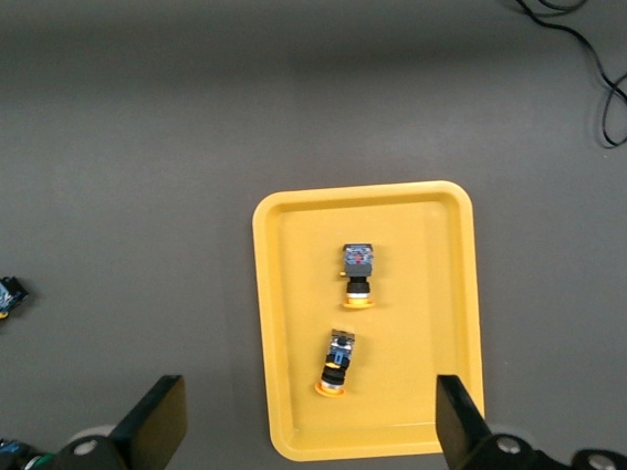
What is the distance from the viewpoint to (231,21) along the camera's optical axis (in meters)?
0.554

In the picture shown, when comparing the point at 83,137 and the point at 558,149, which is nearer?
the point at 558,149

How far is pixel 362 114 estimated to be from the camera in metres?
0.546

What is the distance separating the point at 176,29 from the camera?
0.559 m

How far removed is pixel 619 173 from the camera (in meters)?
0.526

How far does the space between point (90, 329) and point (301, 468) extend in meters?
0.335

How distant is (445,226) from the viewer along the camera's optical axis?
539 mm

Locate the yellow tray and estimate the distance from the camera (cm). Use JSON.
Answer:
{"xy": [415, 210], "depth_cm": 54.2}

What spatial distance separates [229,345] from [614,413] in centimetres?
50.7

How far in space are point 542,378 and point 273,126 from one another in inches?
18.74

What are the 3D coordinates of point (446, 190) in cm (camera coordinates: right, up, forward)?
(16.1, 5.4, 51.4)

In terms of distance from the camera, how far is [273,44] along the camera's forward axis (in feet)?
1.809

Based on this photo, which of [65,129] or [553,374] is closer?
[553,374]

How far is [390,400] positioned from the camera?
54.9 centimetres

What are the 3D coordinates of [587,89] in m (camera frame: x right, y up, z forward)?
(0.349, 0.186, 0.527)

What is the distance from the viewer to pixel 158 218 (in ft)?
1.853

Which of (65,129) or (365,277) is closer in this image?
(365,277)

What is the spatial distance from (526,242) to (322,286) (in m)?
0.268
